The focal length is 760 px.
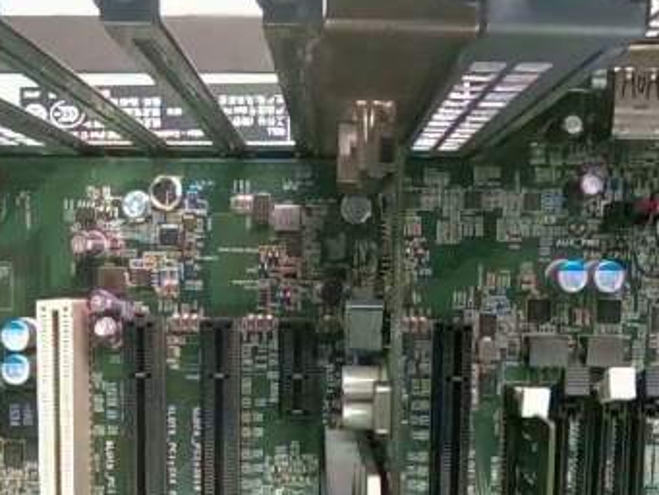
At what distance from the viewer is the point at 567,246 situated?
0.205 meters

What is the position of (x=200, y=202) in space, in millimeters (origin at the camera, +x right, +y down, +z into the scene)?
(-35, -12, 206)

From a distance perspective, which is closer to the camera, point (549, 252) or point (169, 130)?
point (169, 130)

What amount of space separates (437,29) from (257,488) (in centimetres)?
14.2

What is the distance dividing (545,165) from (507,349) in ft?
0.163

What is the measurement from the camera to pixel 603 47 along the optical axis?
0.335 feet

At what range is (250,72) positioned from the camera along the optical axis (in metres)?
0.130

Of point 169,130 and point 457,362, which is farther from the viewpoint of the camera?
point 457,362

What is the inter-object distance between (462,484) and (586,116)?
0.101 m

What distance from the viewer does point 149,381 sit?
201 mm

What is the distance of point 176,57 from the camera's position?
11.6cm

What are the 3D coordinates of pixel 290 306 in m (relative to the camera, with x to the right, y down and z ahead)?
(-0.010, 0.016, 0.205)

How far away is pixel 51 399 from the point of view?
0.192m

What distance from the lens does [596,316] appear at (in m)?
0.204

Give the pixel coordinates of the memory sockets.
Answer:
[611, 490]

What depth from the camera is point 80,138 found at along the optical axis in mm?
183

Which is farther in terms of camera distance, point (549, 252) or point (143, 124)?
point (549, 252)

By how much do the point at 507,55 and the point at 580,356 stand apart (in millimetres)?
118

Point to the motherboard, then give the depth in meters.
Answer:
(573, 374), 0.186 meters
